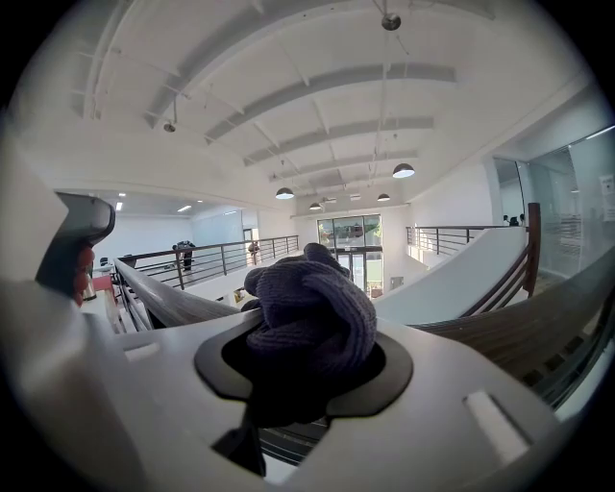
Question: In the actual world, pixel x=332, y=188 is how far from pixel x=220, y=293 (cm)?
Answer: I'd say 491.2 cm.

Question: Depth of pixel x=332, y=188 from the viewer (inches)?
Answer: About 208.1 in from the camera.

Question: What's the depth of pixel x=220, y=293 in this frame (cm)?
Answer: Estimated at 259.3 cm.

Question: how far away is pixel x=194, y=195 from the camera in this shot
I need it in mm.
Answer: Somewhere near 2334 mm.

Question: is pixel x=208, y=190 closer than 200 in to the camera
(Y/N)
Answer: Y.

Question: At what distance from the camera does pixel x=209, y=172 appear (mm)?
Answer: I'd estimate 2569 mm.

